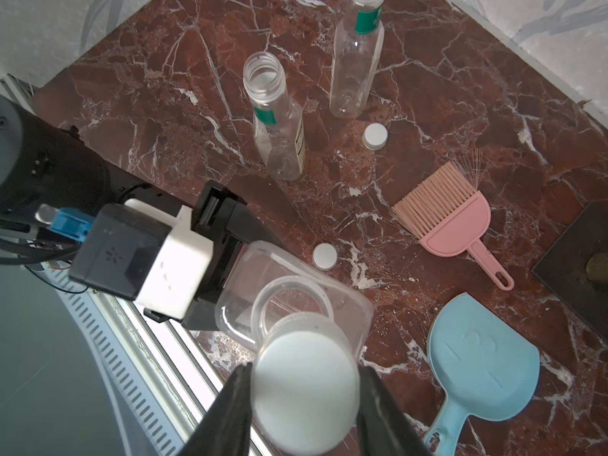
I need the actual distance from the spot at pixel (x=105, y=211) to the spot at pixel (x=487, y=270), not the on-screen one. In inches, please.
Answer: 18.2 inches.
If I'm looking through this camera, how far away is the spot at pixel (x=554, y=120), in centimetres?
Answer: 43.2 centimetres.
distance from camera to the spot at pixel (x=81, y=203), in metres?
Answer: 0.161 metres.
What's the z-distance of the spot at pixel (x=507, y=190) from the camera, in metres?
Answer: 0.415 metres.
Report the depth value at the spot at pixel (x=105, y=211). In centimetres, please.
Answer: 9.9 centimetres.
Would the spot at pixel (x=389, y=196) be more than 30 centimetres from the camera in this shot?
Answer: Yes.
